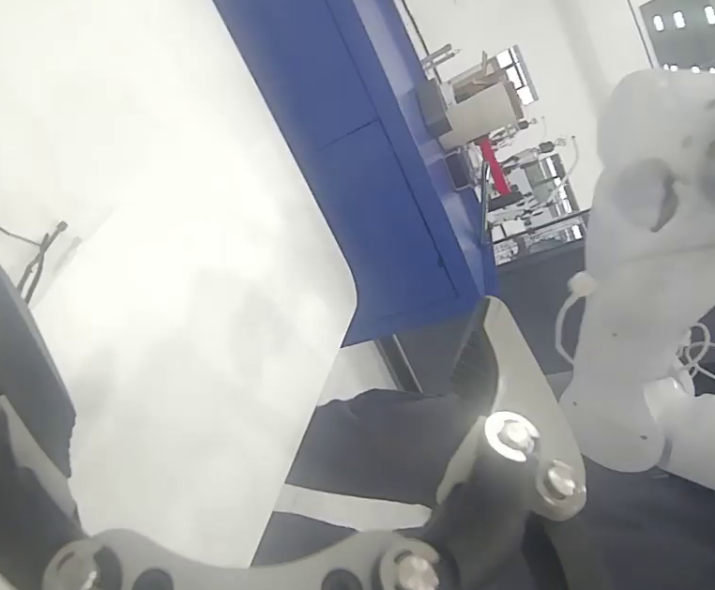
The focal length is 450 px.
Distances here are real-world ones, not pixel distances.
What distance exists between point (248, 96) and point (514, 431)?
0.529 metres

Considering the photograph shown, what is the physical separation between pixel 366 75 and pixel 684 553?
0.679 m

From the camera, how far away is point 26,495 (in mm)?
60

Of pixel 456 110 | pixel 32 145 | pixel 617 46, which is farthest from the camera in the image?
pixel 617 46

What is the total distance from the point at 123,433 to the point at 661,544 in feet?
2.014

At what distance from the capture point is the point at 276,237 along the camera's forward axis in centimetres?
47.5

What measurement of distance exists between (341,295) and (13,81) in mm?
422

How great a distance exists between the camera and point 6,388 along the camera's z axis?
0.072 metres

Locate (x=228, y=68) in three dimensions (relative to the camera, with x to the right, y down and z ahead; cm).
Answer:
(-14.7, -26.6, 49.7)

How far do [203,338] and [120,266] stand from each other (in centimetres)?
8.3

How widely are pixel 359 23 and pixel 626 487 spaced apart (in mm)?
660

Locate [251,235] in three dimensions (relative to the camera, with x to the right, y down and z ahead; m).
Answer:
(-0.102, -0.058, 0.430)

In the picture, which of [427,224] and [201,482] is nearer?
[201,482]

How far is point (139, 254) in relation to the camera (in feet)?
0.935

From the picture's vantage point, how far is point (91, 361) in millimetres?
226

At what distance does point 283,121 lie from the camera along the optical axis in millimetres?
637

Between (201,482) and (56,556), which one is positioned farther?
(201,482)

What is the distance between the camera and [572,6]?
575.9 cm

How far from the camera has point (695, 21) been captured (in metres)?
5.624

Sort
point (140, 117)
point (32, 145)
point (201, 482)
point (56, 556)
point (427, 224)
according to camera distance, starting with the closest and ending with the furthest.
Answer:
point (56, 556) < point (32, 145) < point (201, 482) < point (140, 117) < point (427, 224)

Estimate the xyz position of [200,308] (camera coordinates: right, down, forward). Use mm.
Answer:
(-118, 10, 327)

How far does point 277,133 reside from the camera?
22.04 inches

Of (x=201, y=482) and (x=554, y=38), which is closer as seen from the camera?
(x=201, y=482)
